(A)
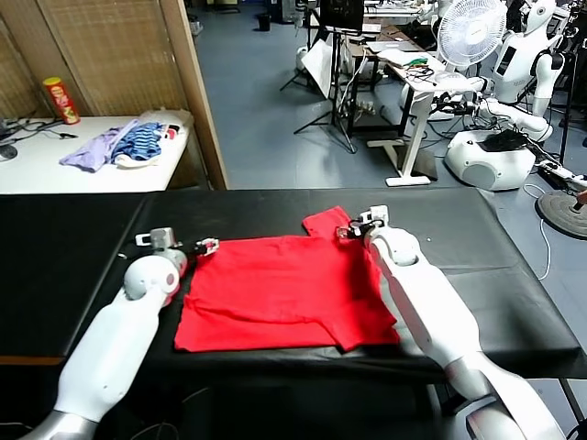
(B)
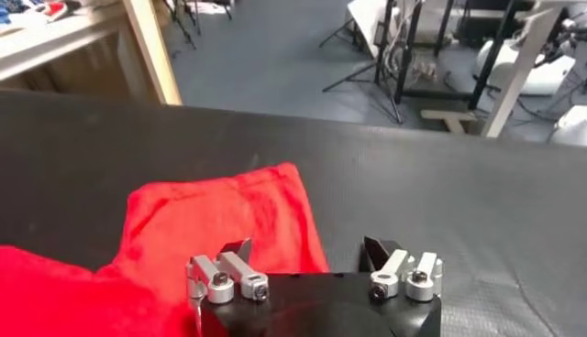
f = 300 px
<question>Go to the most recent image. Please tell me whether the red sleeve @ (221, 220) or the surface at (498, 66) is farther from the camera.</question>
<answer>the surface at (498, 66)</answer>
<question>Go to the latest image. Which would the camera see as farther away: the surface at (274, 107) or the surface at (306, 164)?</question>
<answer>the surface at (274, 107)</answer>
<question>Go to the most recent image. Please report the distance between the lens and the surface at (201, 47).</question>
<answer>9.7 ft</answer>
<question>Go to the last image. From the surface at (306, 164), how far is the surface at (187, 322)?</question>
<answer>0.5 ft</answer>
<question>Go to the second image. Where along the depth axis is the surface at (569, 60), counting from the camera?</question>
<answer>6.5 ft</answer>
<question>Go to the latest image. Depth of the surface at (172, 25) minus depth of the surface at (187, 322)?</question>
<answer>10.8 ft</answer>
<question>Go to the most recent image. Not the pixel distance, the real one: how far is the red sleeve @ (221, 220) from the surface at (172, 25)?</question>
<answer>12.9 ft</answer>
